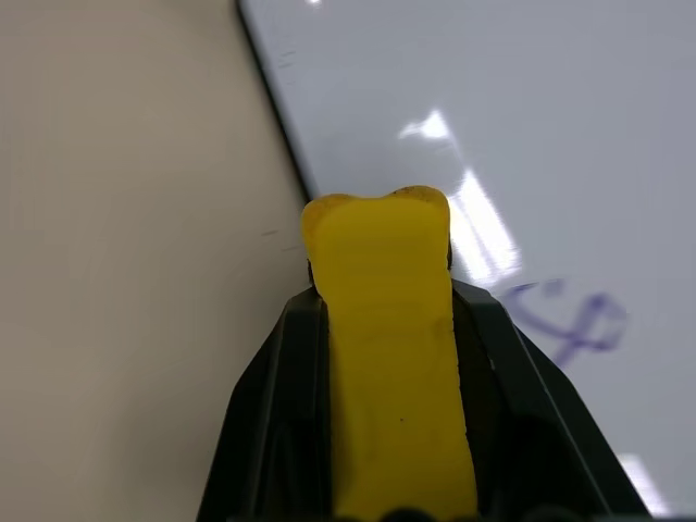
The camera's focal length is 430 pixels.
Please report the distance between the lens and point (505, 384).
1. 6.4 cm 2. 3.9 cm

1

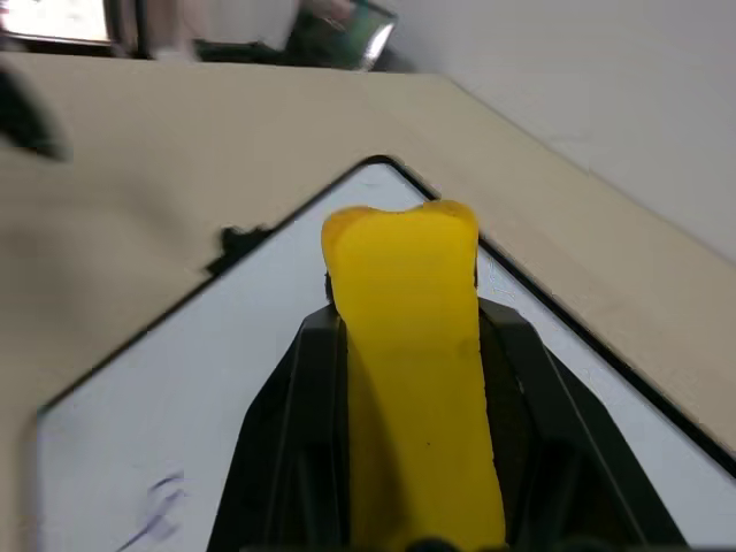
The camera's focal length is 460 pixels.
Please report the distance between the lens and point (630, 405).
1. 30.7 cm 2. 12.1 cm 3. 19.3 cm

2

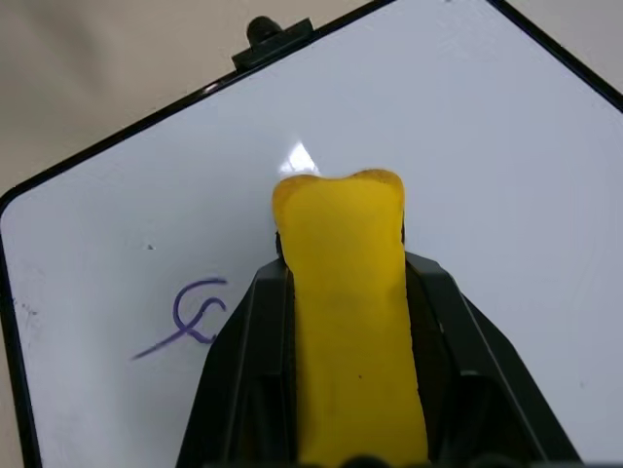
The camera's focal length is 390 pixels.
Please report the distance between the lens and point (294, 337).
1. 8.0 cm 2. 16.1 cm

1

